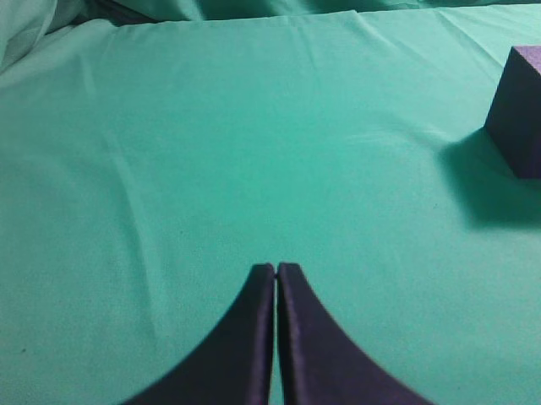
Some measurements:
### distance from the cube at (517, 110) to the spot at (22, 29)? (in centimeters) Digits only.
54.5

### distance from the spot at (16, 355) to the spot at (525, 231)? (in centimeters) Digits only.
33.9

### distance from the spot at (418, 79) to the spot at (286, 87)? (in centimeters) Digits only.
14.6

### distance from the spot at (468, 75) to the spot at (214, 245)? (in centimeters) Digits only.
35.1

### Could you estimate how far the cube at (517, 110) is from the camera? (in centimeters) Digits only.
33.2

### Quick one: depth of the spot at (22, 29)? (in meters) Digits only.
0.510

